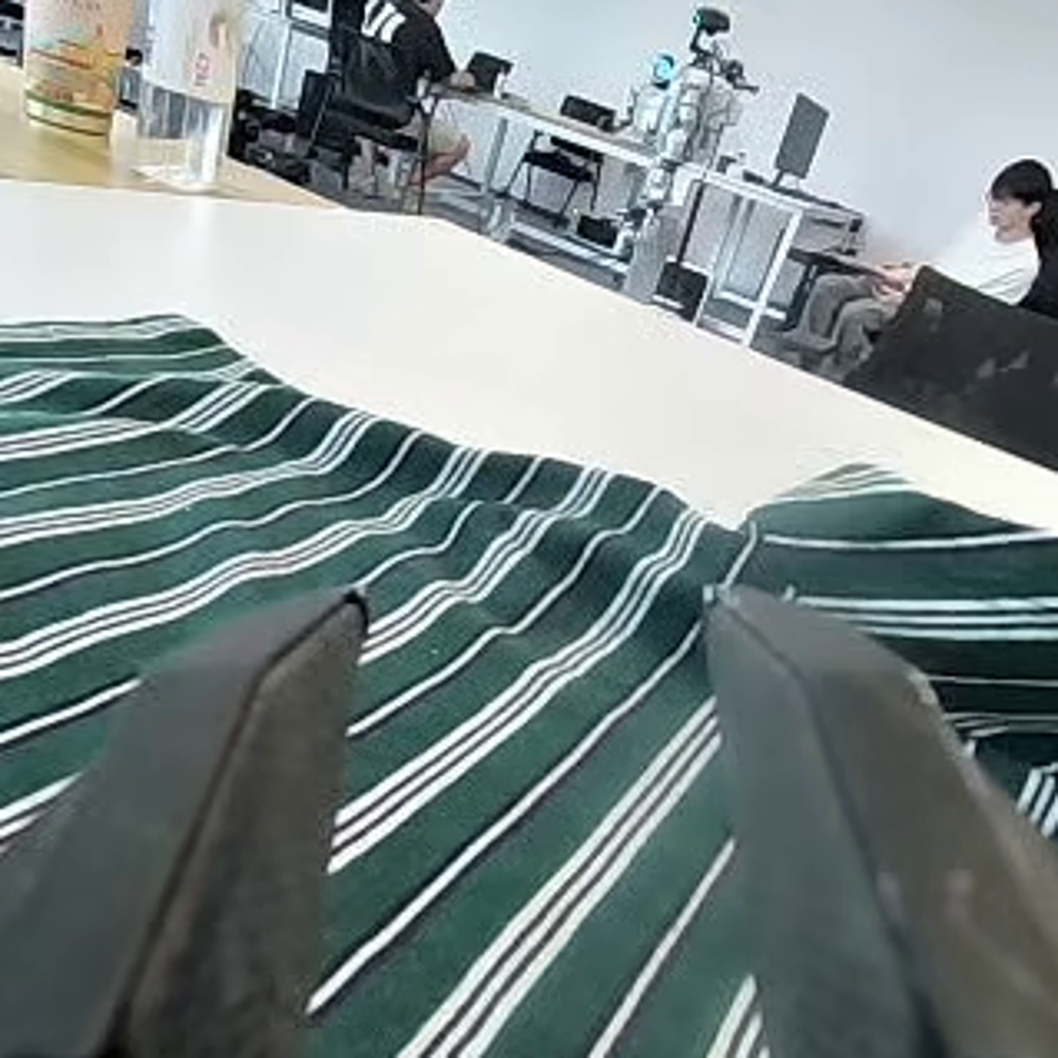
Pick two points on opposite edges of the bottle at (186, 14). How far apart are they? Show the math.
Real size ≈ 5.6 cm
Edges: (151, 9), (243, 22)
Size in pixels = √((243 - 151)² + (22 - 9)²) = 93 px
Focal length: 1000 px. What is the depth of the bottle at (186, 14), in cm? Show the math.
Depth = focal length × real size / size in pixels = 1000 × 5.6 / 93 = 60.2 cm
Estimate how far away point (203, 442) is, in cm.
32.0
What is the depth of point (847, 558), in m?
0.298
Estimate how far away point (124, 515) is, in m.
0.261
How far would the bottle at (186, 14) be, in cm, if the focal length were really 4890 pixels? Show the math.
Depth = focal length × real size / size in pixels = 4890 × 5.6 / 93 = 294.5 cm
